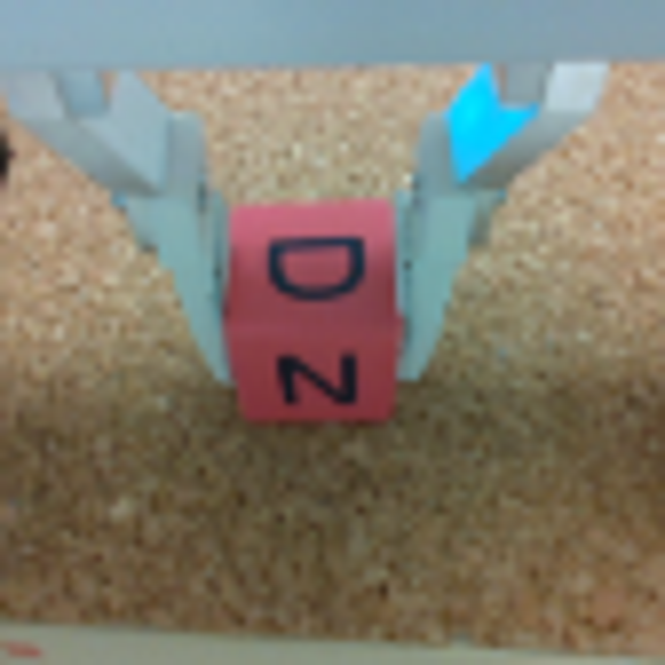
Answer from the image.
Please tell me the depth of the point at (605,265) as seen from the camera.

Close to 0.210m.

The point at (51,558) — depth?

0.172m or so.

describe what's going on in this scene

two pale grey gripper fingers come down from the top of the frame and pinch a reddish-pink block with dark letters on it. behind it is a speckled, cork-like tan surface, with a pale strip running along the bottom edge. there's also a bright blue patch by the right finger.

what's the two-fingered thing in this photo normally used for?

grabbing and holding objects

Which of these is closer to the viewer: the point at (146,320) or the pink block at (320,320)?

The pink block at (320,320), it seems.

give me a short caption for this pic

a robot gripper holds a lettered block above a speckled tan surface.

